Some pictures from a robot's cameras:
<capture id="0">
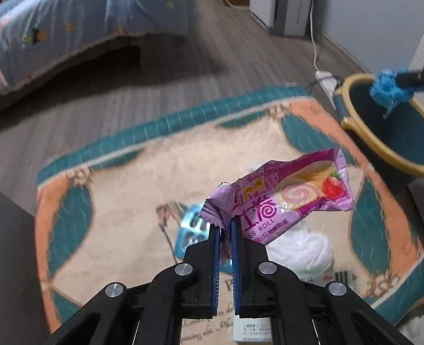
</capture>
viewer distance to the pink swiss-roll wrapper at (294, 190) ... 12.9 centimeters
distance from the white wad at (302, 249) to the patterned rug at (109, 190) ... 25.8 centimeters
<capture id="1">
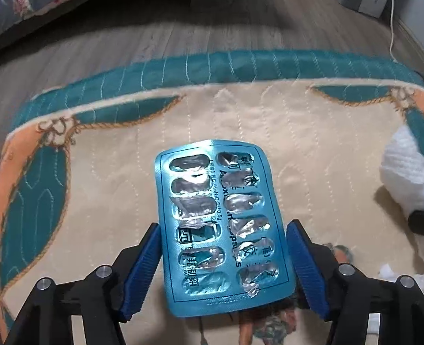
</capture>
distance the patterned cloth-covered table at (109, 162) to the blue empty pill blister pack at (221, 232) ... 9.8 centimeters
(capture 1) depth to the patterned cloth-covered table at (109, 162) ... 15.3 centimeters
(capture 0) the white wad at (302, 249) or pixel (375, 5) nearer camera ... the white wad at (302, 249)
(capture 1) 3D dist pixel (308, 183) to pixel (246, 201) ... 5.4 centimeters
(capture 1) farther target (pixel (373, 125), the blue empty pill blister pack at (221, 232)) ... pixel (373, 125)
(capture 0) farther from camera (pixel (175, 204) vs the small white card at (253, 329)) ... pixel (175, 204)
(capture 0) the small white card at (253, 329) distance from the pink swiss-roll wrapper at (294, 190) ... 14.9 centimeters
